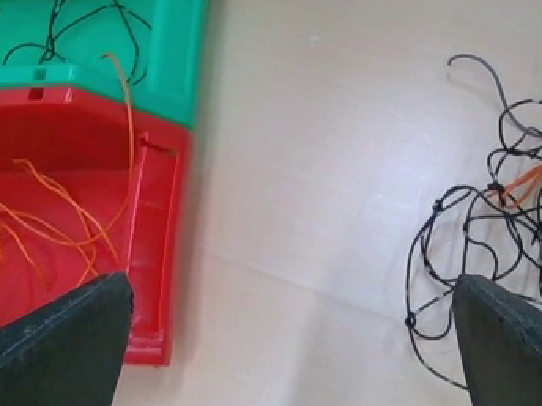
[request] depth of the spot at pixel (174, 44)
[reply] ~33.4 centimetres.
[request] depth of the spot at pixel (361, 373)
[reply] ~29.5 centimetres.
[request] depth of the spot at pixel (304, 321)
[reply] ~30.9 centimetres.
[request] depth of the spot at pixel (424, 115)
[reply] ~33.2 centimetres.
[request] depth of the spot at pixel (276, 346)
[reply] ~30.8 centimetres.
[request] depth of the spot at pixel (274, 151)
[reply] ~34.4 centimetres.
